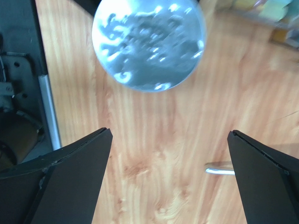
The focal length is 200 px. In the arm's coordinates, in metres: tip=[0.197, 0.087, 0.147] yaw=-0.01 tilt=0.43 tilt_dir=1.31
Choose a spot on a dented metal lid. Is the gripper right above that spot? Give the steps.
Dented metal lid: at (148, 42)
Spot straight below the gripper: (158, 78)
Error right in the picture: about -0.012 m
Error up in the picture: about 0.059 m
Picture right, in the arm's axes = (cos(yaw), sin(yaw)) = (cos(-0.01), sin(-0.01)) = (1.000, -0.010)
Picture up, in the arm's axes = (-sin(yaw), cos(yaw)) = (0.010, 1.000)
Move = error right * picture right + error up * picture up = -0.012 * (1.000, -0.010) + 0.059 * (0.010, 1.000) = (-0.011, 0.059) m
Target = tip + move = (0.197, 0.087) + (-0.011, 0.059) = (0.186, 0.146) m
Length of the move = sqrt((-0.011)^2 + 0.059^2) = 0.060 m
Lined up (within 0.02 m)? 0.060 >= 0.02, so no
